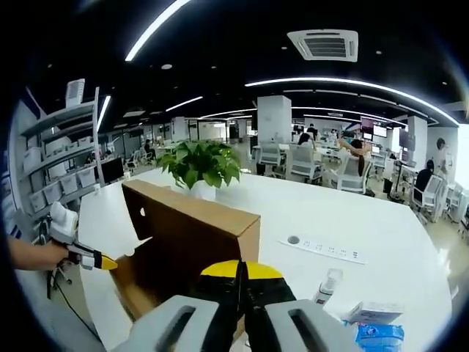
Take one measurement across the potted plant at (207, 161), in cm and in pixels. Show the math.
Actual span ≈ 29.3 cm
Edges: (177, 185), (229, 145)
Span in pixels = √((229 − 177)² + (185 − 145)²) = 66 px
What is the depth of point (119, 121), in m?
4.37
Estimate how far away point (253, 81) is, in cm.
350.9
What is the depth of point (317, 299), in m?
0.20
